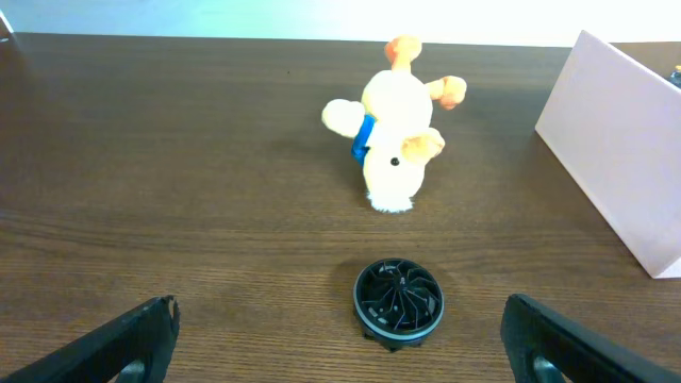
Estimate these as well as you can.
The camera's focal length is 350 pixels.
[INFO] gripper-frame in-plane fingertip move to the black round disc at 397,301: 1.3 inches right, then 2.7 inches down.
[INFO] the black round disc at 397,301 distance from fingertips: 4.3 inches.
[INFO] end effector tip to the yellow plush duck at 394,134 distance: 7.7 inches.
